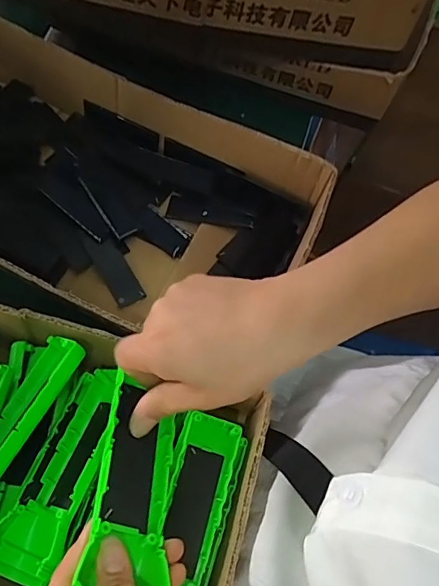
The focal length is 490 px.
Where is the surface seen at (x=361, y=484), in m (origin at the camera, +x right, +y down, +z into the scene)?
(0.063, 0.086, 0.218)

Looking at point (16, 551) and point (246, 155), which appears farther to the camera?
point (246, 155)

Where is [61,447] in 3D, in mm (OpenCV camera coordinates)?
(-124, 121, 362)

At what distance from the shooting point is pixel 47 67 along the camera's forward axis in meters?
0.54

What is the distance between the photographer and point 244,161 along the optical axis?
0.52 metres

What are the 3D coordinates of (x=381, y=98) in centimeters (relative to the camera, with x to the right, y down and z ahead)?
(16.8, -20.3, 57.4)

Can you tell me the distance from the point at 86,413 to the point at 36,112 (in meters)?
0.36

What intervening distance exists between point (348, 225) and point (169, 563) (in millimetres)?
816

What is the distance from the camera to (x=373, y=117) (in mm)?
599

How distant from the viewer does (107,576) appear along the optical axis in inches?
9.35

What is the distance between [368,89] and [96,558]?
0.53 meters

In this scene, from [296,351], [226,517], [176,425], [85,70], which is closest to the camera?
[296,351]

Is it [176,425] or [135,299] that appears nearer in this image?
[176,425]

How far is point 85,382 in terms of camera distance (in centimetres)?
39.8

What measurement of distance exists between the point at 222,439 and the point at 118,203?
0.899ft

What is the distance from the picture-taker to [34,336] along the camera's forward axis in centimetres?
41.0

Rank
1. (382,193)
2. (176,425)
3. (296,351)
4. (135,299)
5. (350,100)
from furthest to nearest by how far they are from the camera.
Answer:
(382,193)
(350,100)
(135,299)
(176,425)
(296,351)

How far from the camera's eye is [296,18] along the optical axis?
518mm

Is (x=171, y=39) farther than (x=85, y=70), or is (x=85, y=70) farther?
(x=171, y=39)

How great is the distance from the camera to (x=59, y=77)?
0.55m

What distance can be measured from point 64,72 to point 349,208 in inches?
22.84

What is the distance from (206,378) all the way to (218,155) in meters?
0.32

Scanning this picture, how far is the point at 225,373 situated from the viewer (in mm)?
262
